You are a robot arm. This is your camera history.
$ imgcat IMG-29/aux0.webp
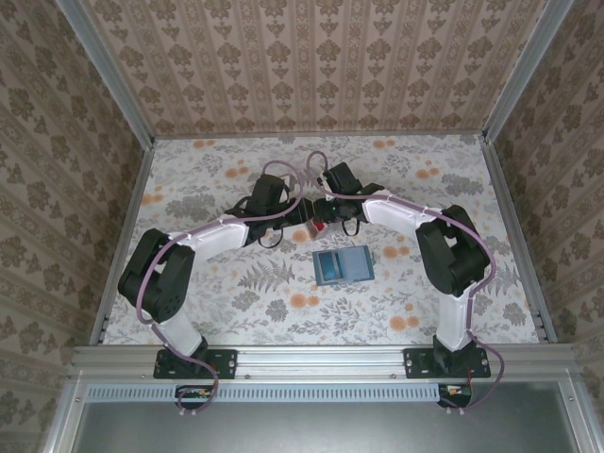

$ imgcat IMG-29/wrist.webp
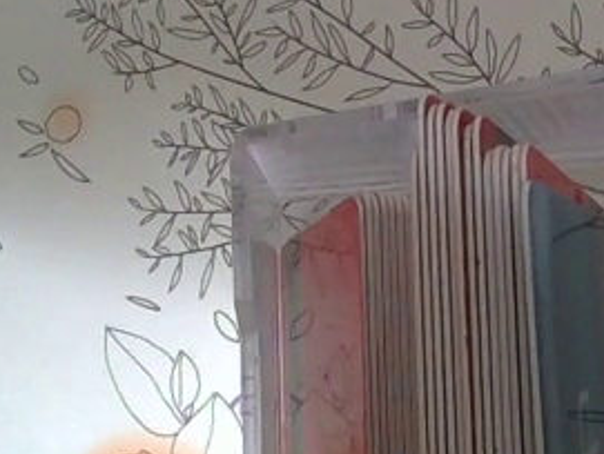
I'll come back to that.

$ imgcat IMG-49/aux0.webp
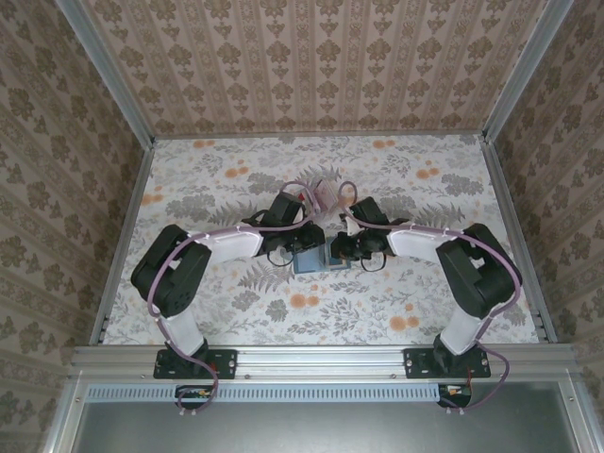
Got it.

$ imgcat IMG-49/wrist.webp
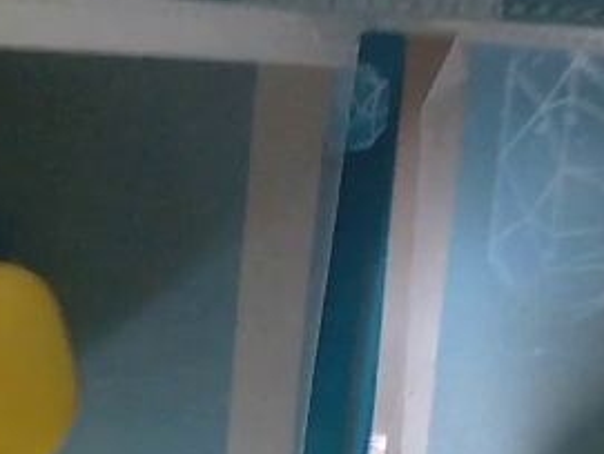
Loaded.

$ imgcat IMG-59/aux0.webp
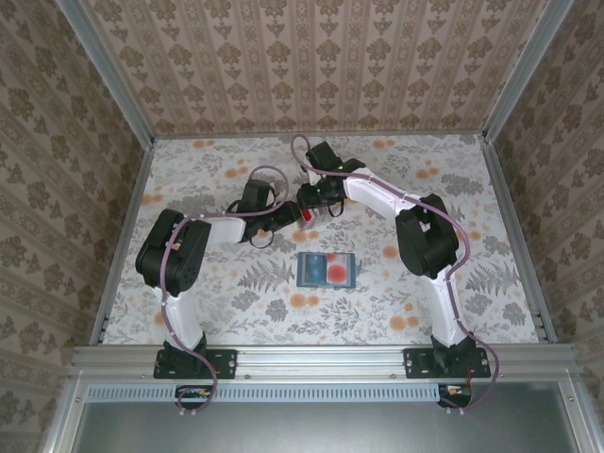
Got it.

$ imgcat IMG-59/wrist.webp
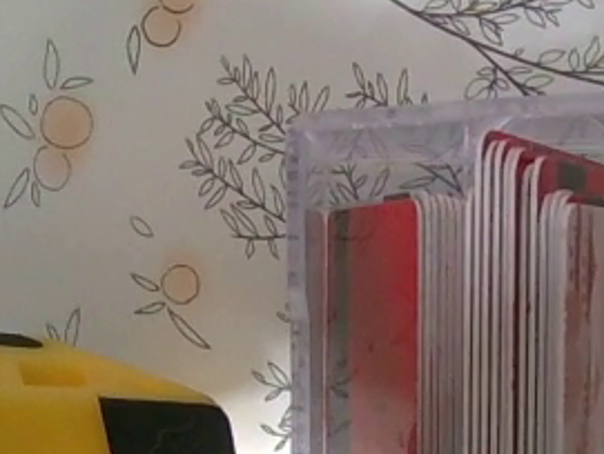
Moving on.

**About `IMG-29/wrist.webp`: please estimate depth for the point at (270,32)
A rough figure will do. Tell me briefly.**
17 cm from the camera.

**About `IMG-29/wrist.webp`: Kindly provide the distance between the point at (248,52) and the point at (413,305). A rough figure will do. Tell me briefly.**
I'd say 10 cm.

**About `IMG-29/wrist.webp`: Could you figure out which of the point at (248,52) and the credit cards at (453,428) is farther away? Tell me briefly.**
I'd go with the point at (248,52).

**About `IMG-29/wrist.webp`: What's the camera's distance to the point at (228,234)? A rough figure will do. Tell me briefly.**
17 cm.

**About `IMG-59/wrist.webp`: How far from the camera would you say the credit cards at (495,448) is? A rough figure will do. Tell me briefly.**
It's roughly 8 cm from the lens.

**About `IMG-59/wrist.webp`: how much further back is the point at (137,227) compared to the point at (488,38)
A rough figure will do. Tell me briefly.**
Something like 3 cm.

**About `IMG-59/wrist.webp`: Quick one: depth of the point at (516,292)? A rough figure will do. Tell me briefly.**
Close to 8 cm.

